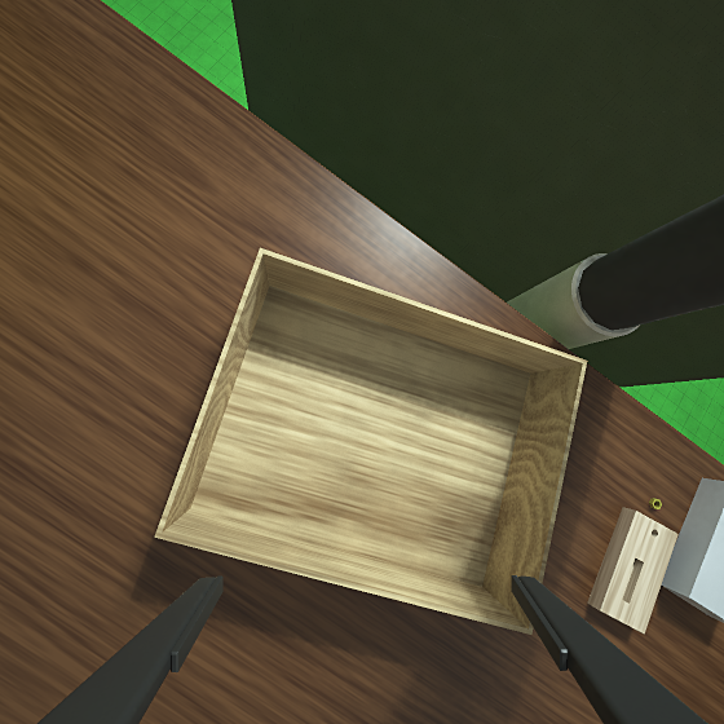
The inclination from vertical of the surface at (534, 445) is 0 deg.
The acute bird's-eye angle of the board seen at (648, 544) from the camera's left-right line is 62 deg.
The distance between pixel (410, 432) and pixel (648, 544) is 25.7 cm.
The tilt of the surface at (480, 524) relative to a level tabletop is 0 deg.
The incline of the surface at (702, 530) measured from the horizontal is 90 deg.
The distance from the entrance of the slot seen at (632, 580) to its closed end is 0.9 cm.
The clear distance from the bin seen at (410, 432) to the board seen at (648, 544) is 10.7 cm.
